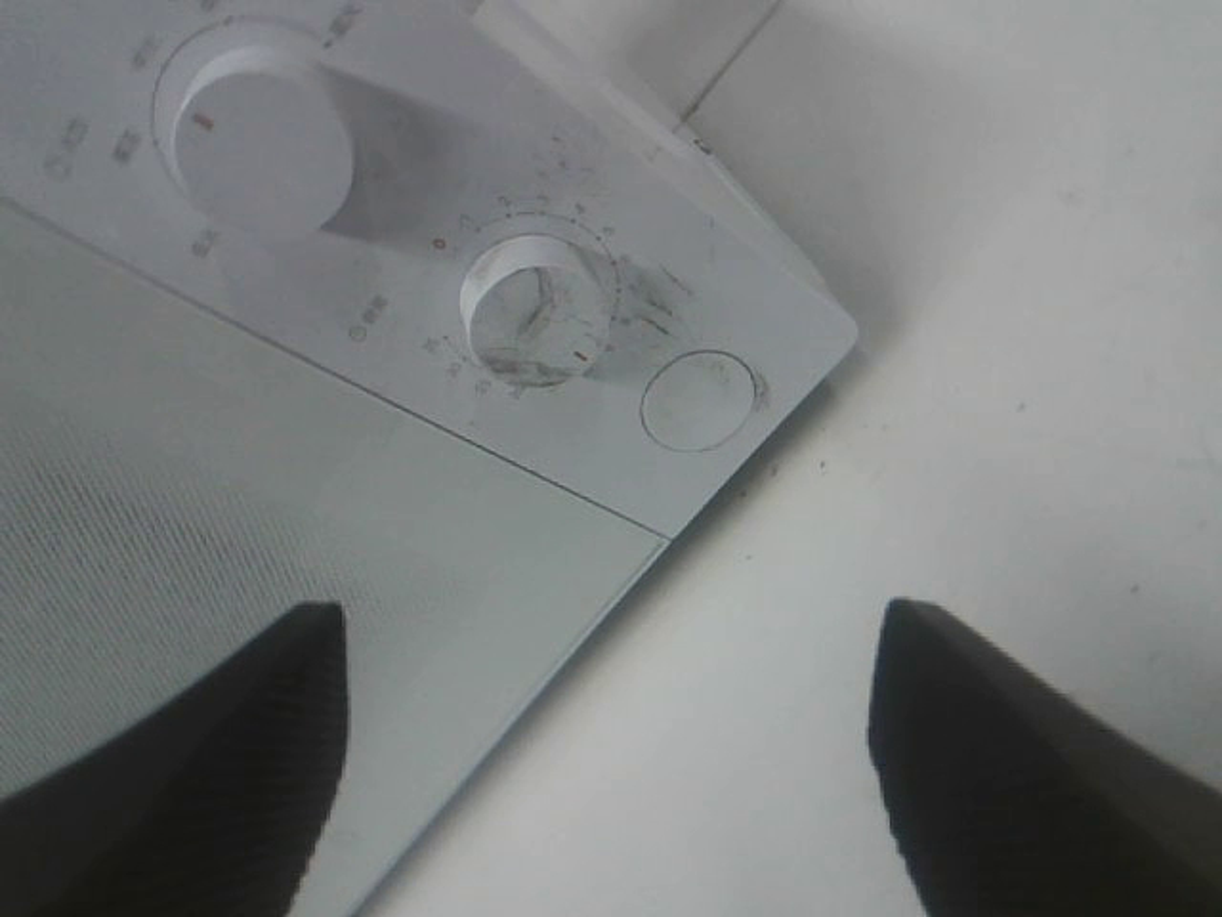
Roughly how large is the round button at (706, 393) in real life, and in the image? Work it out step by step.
Real span ≈ 3.5 cm
Edge pixels: (658, 442), (740, 360)
Span in the image = √((740 − 658)² + (442 − 360)²) = 116 px
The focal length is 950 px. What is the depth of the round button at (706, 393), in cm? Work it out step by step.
Distance from the camera = focal length × real span ÷ span in the image = 950 × 3.5 ÷ 116 = 28.7 cm
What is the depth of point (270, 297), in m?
0.237
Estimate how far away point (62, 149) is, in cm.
20.9
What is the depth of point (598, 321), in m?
0.241
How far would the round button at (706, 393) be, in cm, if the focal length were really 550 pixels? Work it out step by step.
Distance from the camera = focal length × real span ÷ span in the image = 550 × 3.5 ÷ 116 = 16.6 cm
